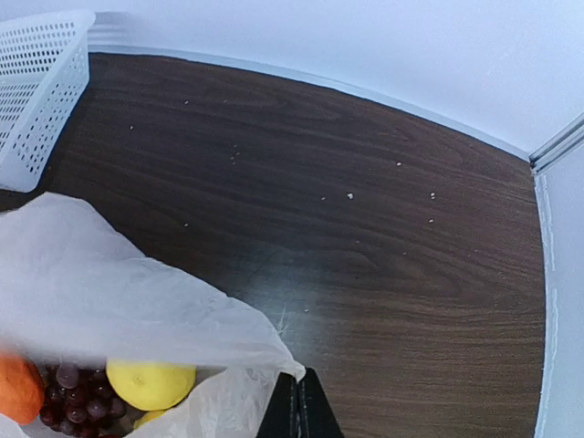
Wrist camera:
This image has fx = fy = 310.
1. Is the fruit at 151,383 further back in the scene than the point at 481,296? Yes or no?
No
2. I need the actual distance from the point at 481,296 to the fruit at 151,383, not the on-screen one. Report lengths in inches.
Approximately 14.2 inches
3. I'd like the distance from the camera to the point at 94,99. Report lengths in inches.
Approximately 13.6 inches
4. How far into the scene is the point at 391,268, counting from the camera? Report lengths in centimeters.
Approximately 32.2 centimeters
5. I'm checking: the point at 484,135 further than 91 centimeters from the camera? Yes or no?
No
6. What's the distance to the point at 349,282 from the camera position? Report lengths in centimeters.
Approximately 30.9 centimeters
